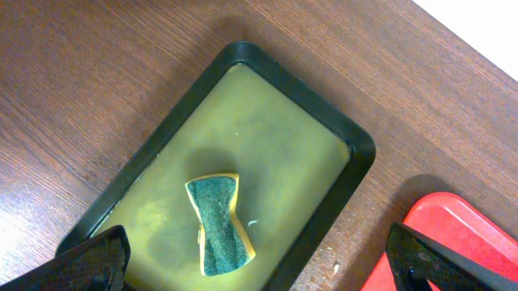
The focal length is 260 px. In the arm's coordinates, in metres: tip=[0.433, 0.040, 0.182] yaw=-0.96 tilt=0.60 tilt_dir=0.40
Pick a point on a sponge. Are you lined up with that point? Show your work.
Sponge: pixel (219, 222)
Spot straight below the gripper: (235, 202)
Error right in the image ≈ -0.015 m
Error up in the image ≈ -0.018 m
Image right, in the arm's axes = (cos(yaw), sin(yaw)) = (cos(-0.96), sin(-0.96)) = (0.574, -0.819)
Image up, in the arm's axes = (-sin(yaw), cos(yaw)) = (0.819, 0.574)
Move = error right × image right + error up × image up = -0.015 × (0.574, -0.819) + (-0.018) × (0.819, 0.574) = (-0.023, 0.002) m
New position = tip + move = (0.433, 0.040) + (-0.023, 0.002) = (0.410, 0.042) m
Length of the move = √((-0.023)² + 0.002²) = 0.023 m
Lined up (within 0.02 m)? 0.023 ≥ 0.02, so no
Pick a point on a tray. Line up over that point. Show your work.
Tray: pixel (283, 130)
Spot straight below the gripper: (235, 202)
Error right in the image ≈ 0.054 m
Error up in the image ≈ 0.079 m
Image right, in the arm's axes = (cos(yaw), sin(yaw)) = (cos(-0.96), sin(-0.96)) = (0.574, -0.819)
Image up, in the arm's axes = (-sin(yaw), cos(yaw)) = (0.819, 0.574)
Move = error right × image right + error up × image up = 0.054 × (0.574, -0.819) + 0.079 × (0.819, 0.574) = (0.096, 0.001) m
New position = tip + move = (0.433, 0.040) + (0.096, 0.001) = (0.529, 0.041) m
Length of the move = √(0.096² + 0.001²) = 0.096 m
Lined up to begin with (within 0.02 m)? 0.096 ≥ 0.02, so no
